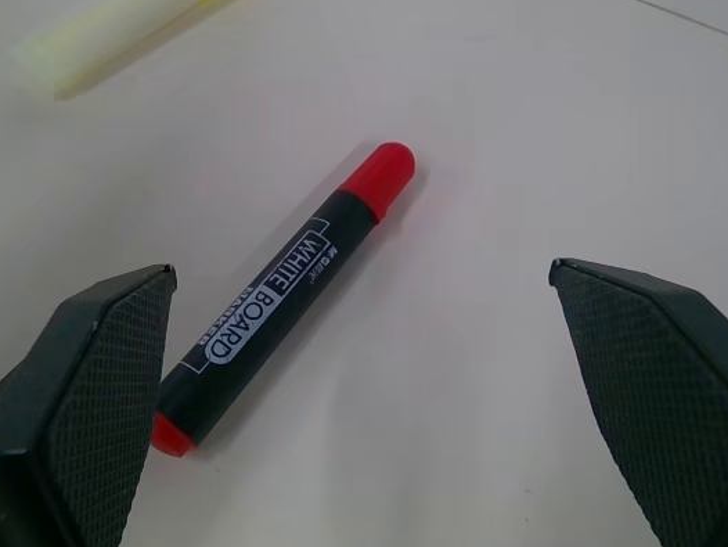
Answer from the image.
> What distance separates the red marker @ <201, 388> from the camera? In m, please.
~0.147 metres
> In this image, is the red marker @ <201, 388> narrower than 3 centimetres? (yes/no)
Yes
